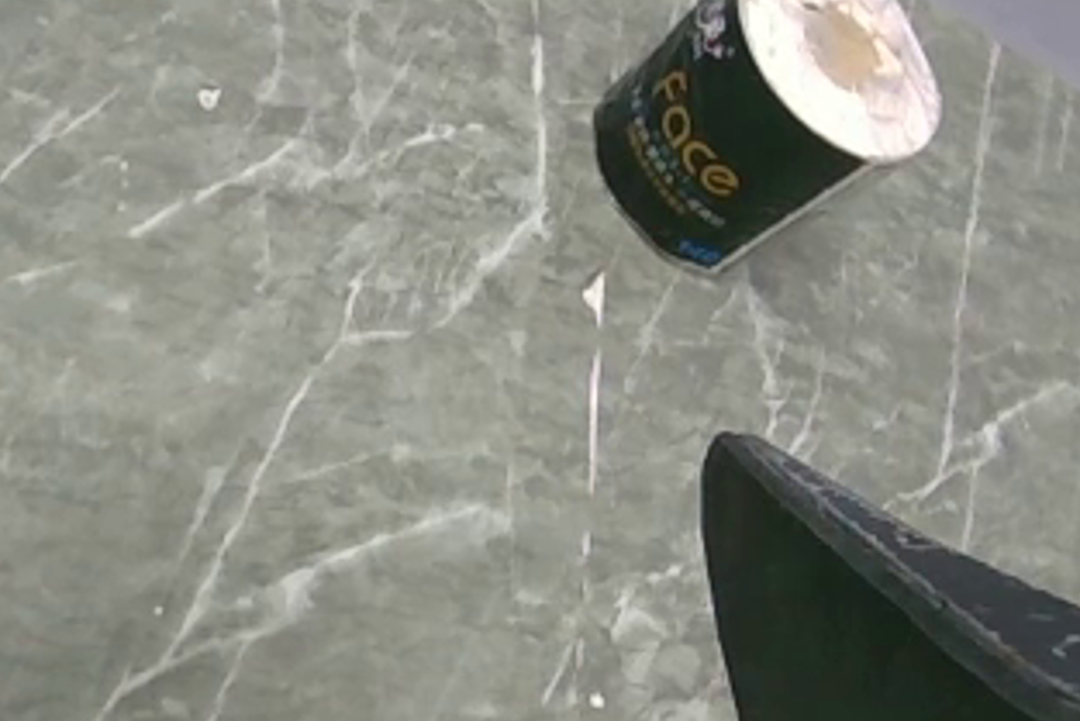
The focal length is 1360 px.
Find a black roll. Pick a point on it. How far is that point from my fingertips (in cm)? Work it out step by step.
Where the fingertips would meet: at (317, 456), depth: about 14.9 cm
Black roll: at (767, 108), depth: about 50.4 cm
Ahead = object depth - fingertip depth = 50.4 - 14.9 = 35.5 cm
Right of the fingertips: about 15.4 cm
Down from the fingertips: about -8.7 cm
Straight-line distance = sqrt(ahead^2 + right^2 + down^2) = sqrt(35.5^2 + 15.4^2 + (-8.7)^2) = 39.7 cm
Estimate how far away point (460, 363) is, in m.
0.505
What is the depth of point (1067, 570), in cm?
63.1
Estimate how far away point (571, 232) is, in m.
0.559
